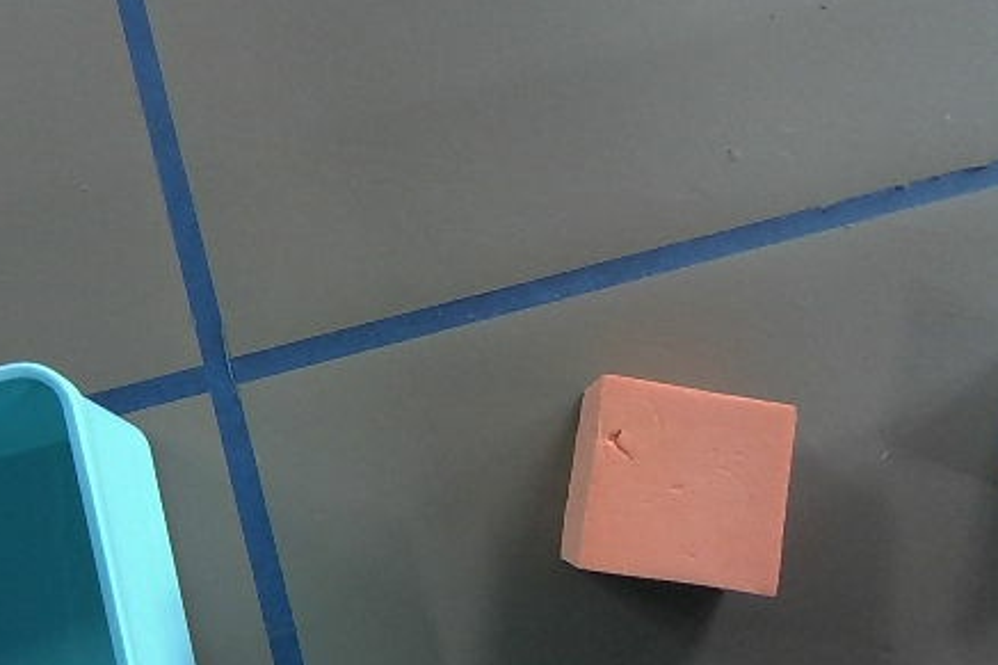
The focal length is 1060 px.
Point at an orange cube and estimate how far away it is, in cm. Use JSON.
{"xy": [681, 469], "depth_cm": 33.2}
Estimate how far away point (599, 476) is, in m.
0.330
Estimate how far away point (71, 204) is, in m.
0.390
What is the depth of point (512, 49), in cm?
41.1
